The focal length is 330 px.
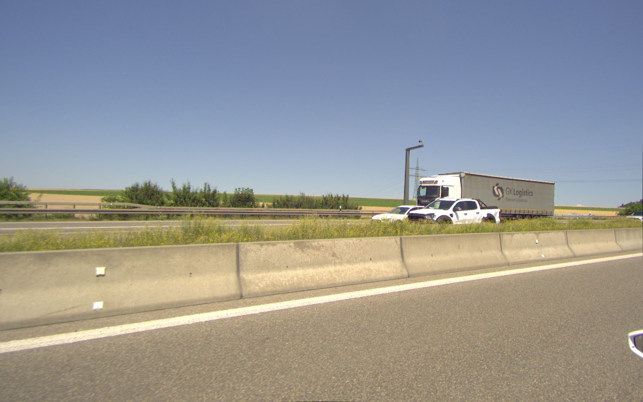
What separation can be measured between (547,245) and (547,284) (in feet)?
13.9

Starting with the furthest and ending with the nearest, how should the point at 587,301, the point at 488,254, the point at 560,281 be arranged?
1. the point at 488,254
2. the point at 560,281
3. the point at 587,301

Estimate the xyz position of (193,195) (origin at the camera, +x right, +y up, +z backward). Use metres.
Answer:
(-10.59, 0.65, -26.81)

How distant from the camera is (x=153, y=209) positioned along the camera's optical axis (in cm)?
2256

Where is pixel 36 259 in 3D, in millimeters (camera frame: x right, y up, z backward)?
(-3482, -658, -3998)

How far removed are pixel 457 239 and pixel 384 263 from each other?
2.38 meters

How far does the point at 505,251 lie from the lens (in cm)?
883

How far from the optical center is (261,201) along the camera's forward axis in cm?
2976

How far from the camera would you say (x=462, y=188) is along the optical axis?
26.7 metres

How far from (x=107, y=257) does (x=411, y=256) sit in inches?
216

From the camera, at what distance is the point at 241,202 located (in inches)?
1119

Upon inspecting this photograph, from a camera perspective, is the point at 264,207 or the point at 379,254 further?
the point at 264,207

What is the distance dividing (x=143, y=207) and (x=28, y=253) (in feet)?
66.3

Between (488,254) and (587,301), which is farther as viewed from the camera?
(488,254)

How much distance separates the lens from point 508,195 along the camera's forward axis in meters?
29.8

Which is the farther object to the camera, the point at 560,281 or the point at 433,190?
the point at 433,190

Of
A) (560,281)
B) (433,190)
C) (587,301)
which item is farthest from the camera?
(433,190)

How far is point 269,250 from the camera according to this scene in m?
5.51

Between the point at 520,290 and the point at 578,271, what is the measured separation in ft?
10.1

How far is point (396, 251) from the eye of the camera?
6.94 m

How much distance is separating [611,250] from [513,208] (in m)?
20.1

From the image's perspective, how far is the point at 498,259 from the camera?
8446 millimetres

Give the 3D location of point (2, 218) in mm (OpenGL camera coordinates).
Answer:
(-7379, -340, -7567)
